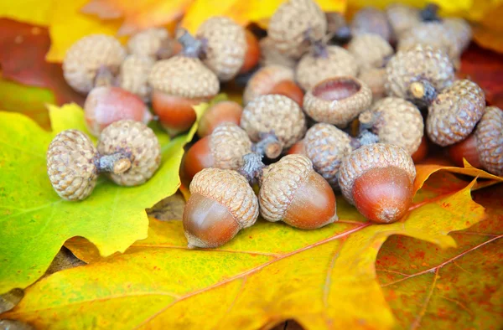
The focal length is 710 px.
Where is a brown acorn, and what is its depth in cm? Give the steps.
Location: (218, 208)
Opposite edges: (193, 247), (239, 174)
Size in the image = sqrt((239 - 193)^2 + (247 - 174)^2) = 86 px
Real size ≈ 1.9 cm
Distance = focal length * real size / size in the image = 710 * 1.9 / 86 = 15.7 cm
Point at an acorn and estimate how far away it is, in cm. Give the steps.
Location: (181, 86)
Opposite edges: (169, 133), (193, 38)
Size in the image = sqrt((193 - 169)^2 + (133 - 38)^2) = 98 px
Real size ≈ 2.6 cm
Distance = focal length * real size / size in the image = 710 * 2.6 / 98 = 18.8 cm
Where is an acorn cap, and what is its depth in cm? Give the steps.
Location: (371, 162)
Opposite edges: (339, 176), (407, 153)
Size in the image = sqrt((407 - 339)^2 + (176 - 153)^2) = 72 px
Real size ≈ 1.6 cm
Distance = focal length * real size / size in the image = 710 * 1.6 / 72 = 15.8 cm
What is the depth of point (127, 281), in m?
0.14
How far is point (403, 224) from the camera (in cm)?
15.2
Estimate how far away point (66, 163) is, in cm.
15.9
